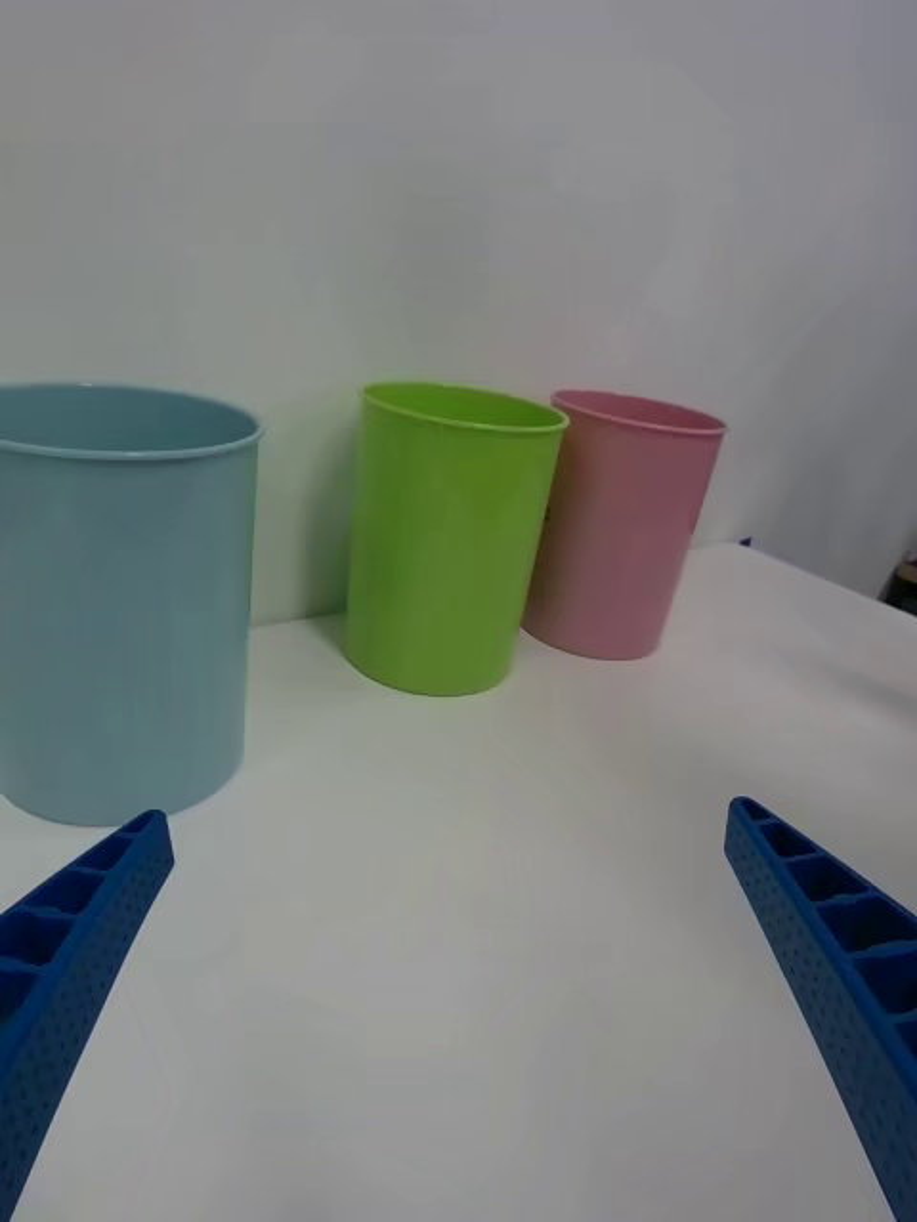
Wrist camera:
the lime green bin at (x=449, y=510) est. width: 13.8 cm
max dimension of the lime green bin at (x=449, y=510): 25.6 cm
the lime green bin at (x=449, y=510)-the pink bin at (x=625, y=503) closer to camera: the lime green bin
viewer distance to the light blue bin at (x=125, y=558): 36.1 cm
